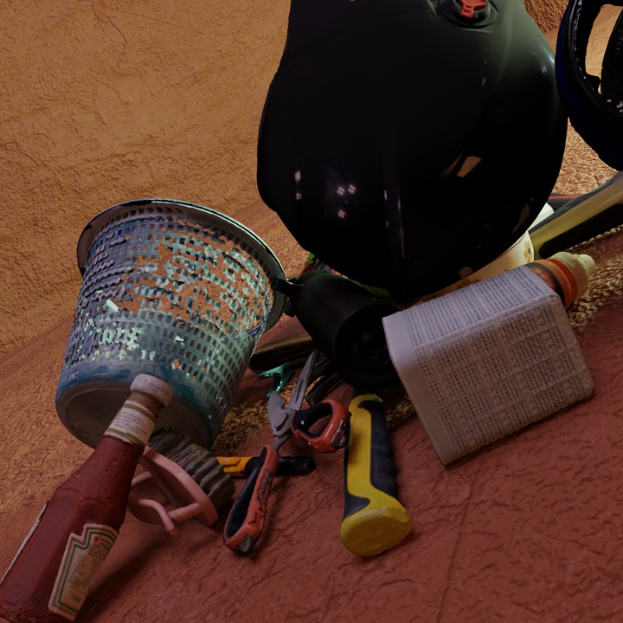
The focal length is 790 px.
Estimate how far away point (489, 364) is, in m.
0.490
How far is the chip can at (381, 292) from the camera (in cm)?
96.2
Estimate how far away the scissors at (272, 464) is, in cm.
61.7
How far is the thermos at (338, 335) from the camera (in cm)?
69.8
